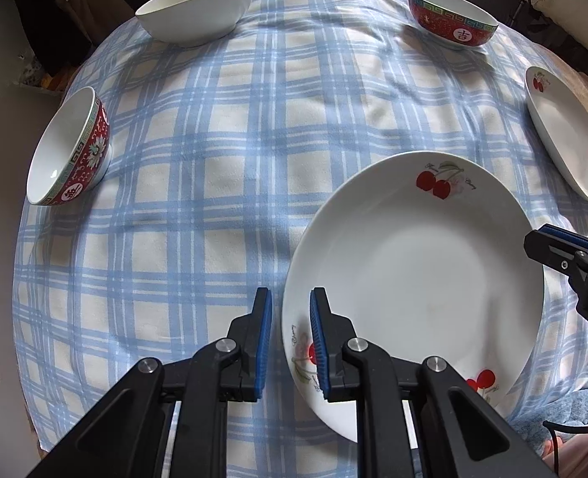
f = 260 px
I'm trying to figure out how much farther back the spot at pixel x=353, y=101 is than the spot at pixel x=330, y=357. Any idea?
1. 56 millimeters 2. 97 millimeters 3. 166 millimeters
2
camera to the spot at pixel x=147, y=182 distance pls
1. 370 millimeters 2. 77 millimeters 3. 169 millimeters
3
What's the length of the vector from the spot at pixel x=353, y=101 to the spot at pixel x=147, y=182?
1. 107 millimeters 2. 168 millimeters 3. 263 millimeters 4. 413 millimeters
2
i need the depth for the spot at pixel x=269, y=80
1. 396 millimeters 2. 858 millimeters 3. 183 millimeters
3
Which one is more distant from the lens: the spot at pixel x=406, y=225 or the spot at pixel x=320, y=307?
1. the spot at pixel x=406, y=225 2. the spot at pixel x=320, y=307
1
